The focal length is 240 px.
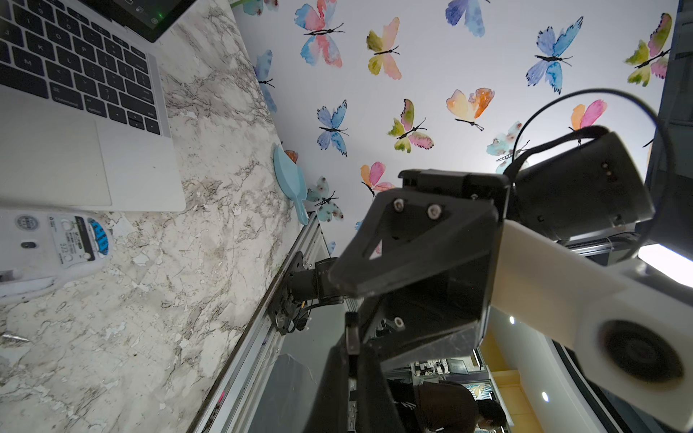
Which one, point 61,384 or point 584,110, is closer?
point 61,384

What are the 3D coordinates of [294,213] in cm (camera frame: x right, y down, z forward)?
(-15.5, -2.0, 68.0)

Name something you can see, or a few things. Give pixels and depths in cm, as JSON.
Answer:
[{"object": "light blue scoop", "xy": [290, 179], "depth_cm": 66.5}]

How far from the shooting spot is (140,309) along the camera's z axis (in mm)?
259

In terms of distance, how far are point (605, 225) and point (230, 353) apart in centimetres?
43.8

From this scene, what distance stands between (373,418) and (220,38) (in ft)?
2.16

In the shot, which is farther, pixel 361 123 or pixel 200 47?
pixel 361 123

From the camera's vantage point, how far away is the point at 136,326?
25.3 centimetres

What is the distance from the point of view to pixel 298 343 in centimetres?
55.6

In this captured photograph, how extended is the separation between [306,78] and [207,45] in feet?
0.84

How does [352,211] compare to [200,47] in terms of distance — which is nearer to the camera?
[200,47]

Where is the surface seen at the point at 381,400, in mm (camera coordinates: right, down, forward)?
(9, 47, 67)

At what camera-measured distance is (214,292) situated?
1.172 feet

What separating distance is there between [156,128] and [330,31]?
0.49 m

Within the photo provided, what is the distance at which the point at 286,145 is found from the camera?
0.75m

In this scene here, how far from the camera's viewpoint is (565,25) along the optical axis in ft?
1.78

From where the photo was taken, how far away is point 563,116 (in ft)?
2.01

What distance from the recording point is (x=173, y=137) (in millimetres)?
345
